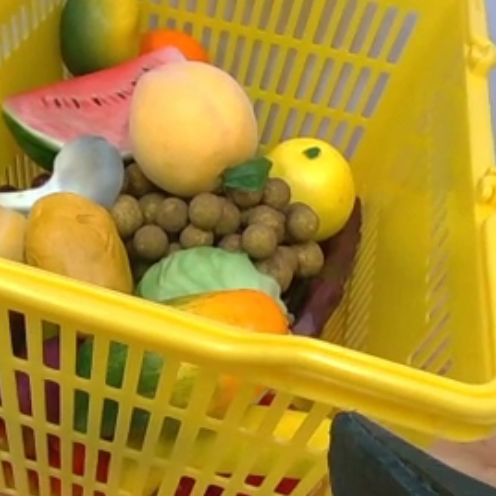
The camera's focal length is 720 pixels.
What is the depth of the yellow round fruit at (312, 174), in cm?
55.1
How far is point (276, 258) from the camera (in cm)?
45.3
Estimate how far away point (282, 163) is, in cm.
53.9
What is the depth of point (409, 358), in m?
0.36
